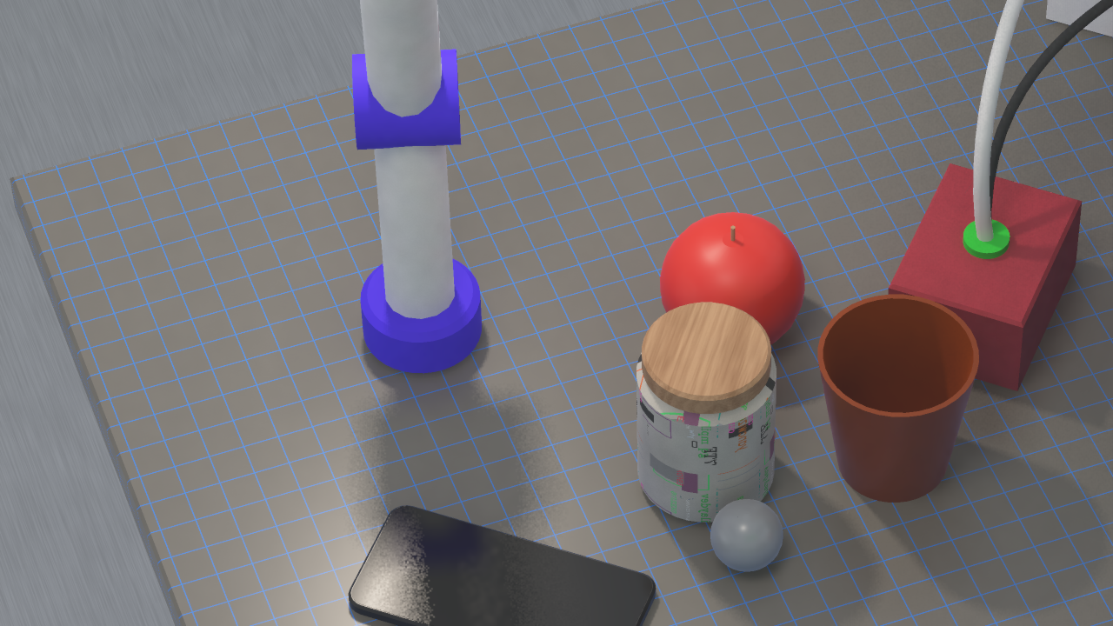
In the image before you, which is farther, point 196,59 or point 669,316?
point 196,59

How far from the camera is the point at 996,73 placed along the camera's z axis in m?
2.488

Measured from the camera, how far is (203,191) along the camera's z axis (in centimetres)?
265.1

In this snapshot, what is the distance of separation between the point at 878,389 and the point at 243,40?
1484 millimetres

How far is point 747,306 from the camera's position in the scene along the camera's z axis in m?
2.505

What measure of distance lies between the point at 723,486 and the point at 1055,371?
0.736ft

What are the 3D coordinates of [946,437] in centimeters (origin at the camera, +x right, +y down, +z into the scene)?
(21.4, 6.8, 244.6)

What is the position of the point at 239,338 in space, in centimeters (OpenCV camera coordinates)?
(-18.3, 1.5, 257.5)

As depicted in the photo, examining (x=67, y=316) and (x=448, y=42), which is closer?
(x=67, y=316)

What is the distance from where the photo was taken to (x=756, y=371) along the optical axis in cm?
240.7

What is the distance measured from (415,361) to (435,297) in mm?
41

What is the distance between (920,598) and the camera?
2441 mm

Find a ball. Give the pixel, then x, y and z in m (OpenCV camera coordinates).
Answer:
(746, 535), at (0.103, 0.121, 2.427)

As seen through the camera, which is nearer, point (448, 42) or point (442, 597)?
point (442, 597)

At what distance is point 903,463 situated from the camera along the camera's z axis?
2450mm

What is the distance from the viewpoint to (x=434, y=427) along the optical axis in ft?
8.295

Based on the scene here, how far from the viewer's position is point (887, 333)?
248.0 cm

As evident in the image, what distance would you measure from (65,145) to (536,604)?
147.0 centimetres

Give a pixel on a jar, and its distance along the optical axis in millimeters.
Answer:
(705, 410), 2403 millimeters
